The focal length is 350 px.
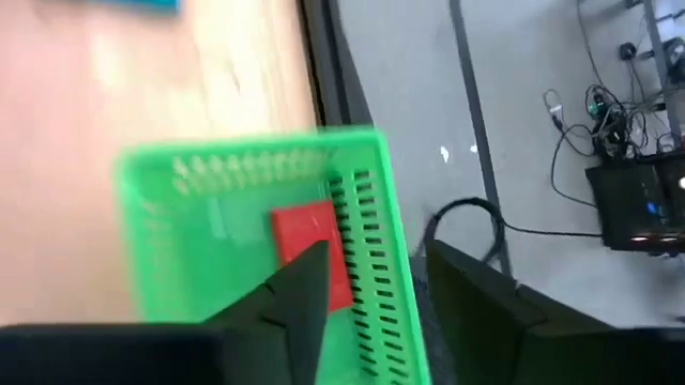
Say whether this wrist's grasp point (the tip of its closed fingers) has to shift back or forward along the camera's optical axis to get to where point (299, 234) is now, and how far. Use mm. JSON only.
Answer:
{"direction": "forward", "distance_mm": 71}

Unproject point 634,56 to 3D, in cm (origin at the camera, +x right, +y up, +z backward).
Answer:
(175.0, 83.5, -208.1)

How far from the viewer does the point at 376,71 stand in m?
1.019

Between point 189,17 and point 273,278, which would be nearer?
point 273,278

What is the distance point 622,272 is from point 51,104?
91.44 inches

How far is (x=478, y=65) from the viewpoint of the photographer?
146.4cm

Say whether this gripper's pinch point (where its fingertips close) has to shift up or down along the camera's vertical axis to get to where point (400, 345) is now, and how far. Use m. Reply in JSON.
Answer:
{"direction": "down", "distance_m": 0.057}

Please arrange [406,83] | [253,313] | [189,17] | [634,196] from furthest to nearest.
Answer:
[634,196] → [406,83] → [189,17] → [253,313]

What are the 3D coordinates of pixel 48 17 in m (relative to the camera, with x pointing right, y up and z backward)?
(-0.138, 0.082, -0.161)

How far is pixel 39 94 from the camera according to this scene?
15.6cm

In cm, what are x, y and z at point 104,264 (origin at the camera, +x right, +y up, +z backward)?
(-11.2, -3.3, -16.0)

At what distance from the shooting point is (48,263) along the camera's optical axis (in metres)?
0.151

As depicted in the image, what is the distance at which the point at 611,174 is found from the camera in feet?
5.493

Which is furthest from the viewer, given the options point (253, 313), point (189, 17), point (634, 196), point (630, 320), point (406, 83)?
point (630, 320)

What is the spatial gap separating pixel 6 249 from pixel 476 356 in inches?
7.34

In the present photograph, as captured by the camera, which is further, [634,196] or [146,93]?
[634,196]

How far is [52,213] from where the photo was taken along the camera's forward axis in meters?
0.154

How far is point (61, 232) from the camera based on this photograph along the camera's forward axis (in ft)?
0.507

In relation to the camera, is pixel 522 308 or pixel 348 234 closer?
pixel 522 308

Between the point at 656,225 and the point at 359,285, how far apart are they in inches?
78.37

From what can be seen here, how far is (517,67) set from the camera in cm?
158.1

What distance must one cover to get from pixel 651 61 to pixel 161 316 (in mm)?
2859

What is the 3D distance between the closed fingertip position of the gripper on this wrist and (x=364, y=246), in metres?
0.075

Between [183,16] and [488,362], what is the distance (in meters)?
0.211

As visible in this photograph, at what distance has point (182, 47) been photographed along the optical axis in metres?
0.186

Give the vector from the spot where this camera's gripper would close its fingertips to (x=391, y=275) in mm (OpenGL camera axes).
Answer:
(12, -21, -61)

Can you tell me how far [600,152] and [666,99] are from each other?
1.267 feet
